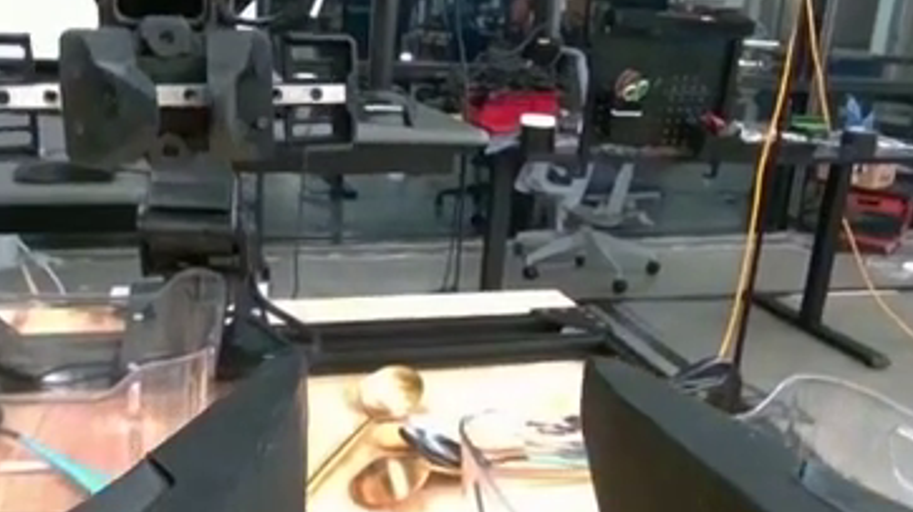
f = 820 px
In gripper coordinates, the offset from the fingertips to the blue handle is 9 inches left, 9 inches down and 12 inches forward.
